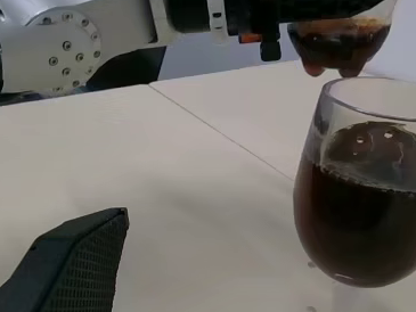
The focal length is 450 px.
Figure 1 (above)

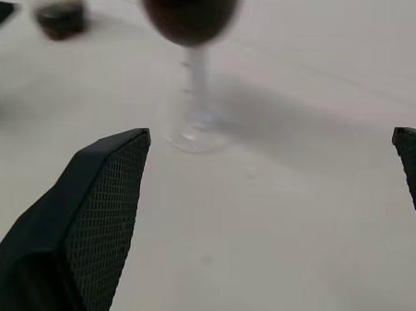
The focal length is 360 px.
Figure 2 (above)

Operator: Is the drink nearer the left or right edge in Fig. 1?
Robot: right
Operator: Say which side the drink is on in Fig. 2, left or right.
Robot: left
